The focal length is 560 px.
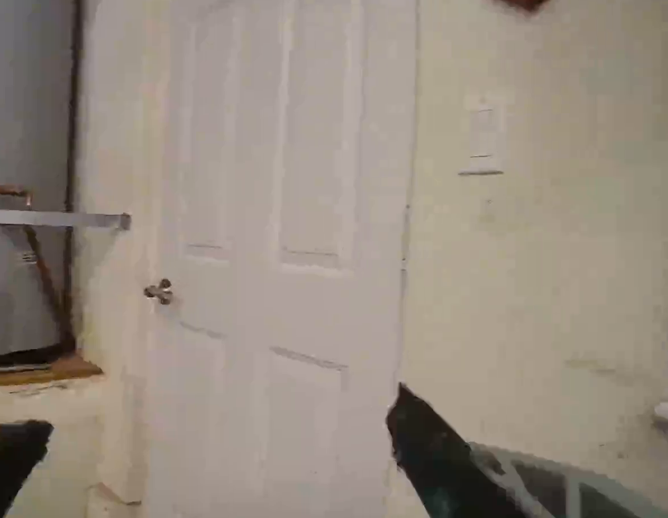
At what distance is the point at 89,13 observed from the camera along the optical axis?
67.01 inches

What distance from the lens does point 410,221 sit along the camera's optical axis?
36.85 inches

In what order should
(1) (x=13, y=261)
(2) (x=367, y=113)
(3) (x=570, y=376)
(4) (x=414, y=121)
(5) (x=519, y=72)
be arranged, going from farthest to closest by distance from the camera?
(1) (x=13, y=261) → (2) (x=367, y=113) → (4) (x=414, y=121) → (5) (x=519, y=72) → (3) (x=570, y=376)

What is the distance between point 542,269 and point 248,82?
0.782 meters

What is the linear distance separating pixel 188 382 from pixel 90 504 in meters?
0.601

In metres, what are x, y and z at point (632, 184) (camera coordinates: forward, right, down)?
(0.716, 0.370, -0.092)

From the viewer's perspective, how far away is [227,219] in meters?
1.295

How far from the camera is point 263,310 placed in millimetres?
1196

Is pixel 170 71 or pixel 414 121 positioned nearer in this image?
pixel 414 121

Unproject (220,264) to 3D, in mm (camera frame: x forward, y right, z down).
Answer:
(1300, -262, 8)

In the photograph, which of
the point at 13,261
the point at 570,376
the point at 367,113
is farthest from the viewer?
the point at 13,261

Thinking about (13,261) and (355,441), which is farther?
(13,261)

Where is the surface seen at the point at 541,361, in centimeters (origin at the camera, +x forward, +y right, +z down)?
(78.0, 28.2, 13.6)

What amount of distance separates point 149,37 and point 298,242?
0.827 meters

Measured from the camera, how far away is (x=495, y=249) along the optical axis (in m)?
0.831

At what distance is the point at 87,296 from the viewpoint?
5.538 ft

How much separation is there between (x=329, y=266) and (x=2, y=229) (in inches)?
38.33

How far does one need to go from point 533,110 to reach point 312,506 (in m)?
0.811

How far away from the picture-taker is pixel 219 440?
4.218ft

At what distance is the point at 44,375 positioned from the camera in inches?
57.66

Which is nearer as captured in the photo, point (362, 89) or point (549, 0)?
point (549, 0)

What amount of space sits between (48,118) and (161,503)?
1207mm

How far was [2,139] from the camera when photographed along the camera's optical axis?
1418 mm
